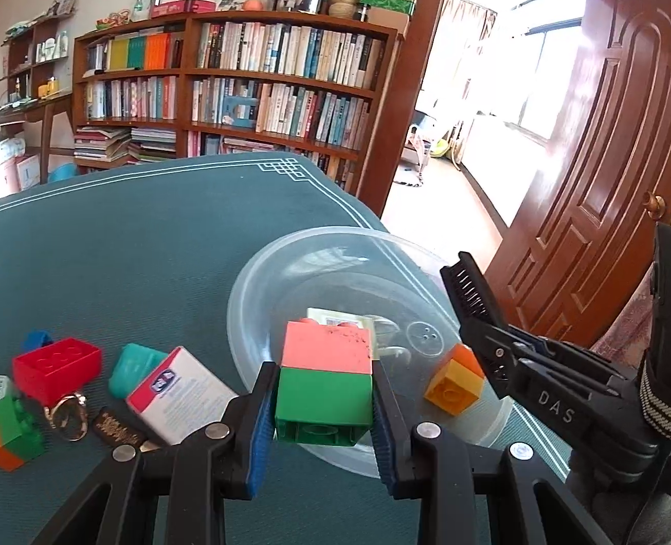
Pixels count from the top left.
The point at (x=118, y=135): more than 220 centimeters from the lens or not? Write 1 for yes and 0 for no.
0
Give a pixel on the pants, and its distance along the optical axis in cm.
The camera can't see the pants from here.
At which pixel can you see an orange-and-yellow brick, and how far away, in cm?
(x=453, y=381), 19.5 centimeters
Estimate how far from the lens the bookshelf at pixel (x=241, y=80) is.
Maybe 106.8 centimeters.
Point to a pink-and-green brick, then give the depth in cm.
(x=324, y=383), 10.1 centimeters
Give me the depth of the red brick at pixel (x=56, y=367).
Somewhere near 12.1 centimeters.
